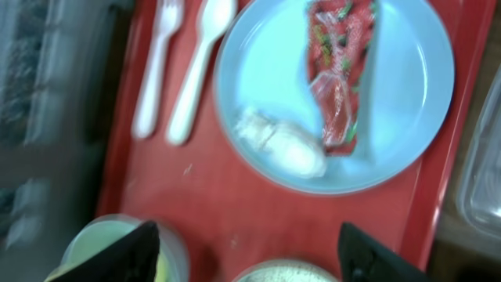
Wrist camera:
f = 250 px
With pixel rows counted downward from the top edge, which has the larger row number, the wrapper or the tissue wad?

the tissue wad

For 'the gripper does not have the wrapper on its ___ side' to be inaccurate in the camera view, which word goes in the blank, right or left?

right

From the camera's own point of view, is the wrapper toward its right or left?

right

